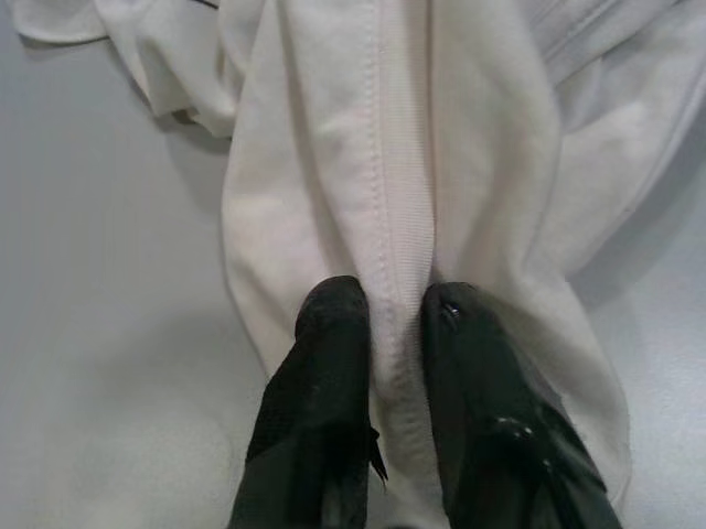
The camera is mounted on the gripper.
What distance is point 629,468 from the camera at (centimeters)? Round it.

Estimated at 10 centimeters.

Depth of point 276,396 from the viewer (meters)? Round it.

Looks like 0.07 meters.

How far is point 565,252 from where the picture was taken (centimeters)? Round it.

11 centimeters, roughly.

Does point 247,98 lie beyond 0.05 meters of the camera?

yes

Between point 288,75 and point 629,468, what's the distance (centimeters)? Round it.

My estimate is 12 centimeters.

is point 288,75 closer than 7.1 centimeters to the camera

no

